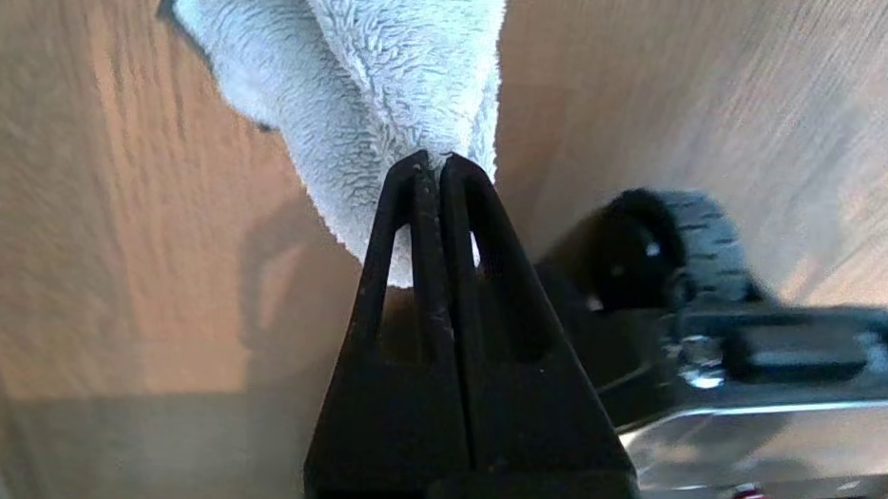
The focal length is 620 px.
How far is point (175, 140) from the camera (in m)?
0.465
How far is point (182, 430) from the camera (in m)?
0.693
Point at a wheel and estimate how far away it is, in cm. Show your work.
Location: (666, 231)
Opposite edges: (591, 252), (739, 242)
Size in the image = sqrt((739 - 591)**2 + (252 - 242)**2) = 148 px
True size ~ 12.4 cm
Depth = focal length * true size / size in the image = 620 * 12.4 / 148 = 51.9 cm
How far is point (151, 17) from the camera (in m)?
0.402
